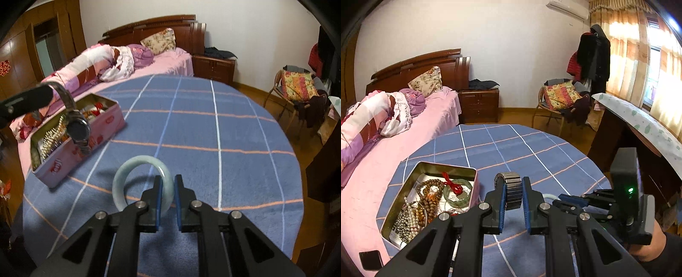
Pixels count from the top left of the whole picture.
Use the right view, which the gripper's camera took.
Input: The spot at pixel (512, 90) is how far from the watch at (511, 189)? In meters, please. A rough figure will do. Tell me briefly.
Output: Between the watch at (511, 189) and the spot at pixel (512, 90), the distance is 2.13 m.
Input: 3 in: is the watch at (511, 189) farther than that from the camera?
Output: Yes
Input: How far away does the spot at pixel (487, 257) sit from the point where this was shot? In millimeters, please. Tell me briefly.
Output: The z-distance from the camera to the spot at pixel (487, 257) is 152 mm.
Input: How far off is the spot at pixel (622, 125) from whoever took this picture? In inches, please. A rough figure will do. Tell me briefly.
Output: From where the picture was taken, the spot at pixel (622, 125) is about 32 in away.
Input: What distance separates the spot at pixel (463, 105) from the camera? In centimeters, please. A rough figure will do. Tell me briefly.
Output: Along the camera's viewing axis, the spot at pixel (463, 105) is 156 cm out.
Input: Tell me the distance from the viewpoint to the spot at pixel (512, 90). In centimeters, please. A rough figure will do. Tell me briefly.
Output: The estimated depth of the spot at pixel (512, 90) from the camera is 201 cm.
